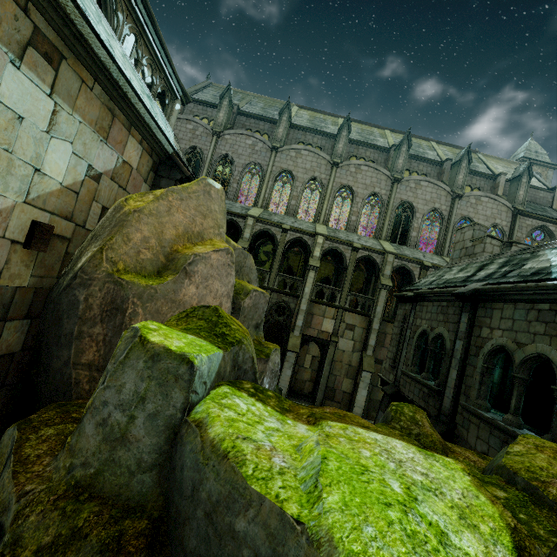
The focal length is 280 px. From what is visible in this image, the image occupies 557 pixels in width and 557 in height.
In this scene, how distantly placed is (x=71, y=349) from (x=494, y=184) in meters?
39.3

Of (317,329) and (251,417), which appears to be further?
(317,329)

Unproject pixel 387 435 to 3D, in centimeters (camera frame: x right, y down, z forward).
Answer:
(107, 153, 272)

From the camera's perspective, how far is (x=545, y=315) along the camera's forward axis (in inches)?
252

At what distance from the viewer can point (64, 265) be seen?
5.75m

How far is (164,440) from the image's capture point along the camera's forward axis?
2.19m

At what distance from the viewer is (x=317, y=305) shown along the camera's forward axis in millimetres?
22922

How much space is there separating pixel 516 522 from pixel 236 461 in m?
1.99

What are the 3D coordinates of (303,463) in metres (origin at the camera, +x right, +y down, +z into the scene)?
(0.17, 1.23, 1.86)

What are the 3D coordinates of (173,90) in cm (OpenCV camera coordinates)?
(-361, -646, 959)

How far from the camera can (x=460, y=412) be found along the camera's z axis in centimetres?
816

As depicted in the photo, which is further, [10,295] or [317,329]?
[317,329]

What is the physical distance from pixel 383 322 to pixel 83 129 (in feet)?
73.5

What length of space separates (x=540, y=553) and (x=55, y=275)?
24.4 ft

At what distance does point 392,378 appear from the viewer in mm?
13008

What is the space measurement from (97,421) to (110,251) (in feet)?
9.16

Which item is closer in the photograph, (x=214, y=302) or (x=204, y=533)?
(x=204, y=533)

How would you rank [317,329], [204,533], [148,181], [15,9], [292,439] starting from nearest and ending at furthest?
[204,533] → [292,439] → [15,9] → [148,181] → [317,329]

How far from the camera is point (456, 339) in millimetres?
8938

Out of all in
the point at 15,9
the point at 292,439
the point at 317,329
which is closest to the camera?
the point at 292,439

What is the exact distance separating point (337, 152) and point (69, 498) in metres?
29.4

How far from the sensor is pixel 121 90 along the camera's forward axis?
5.65m

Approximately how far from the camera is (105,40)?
5238 millimetres
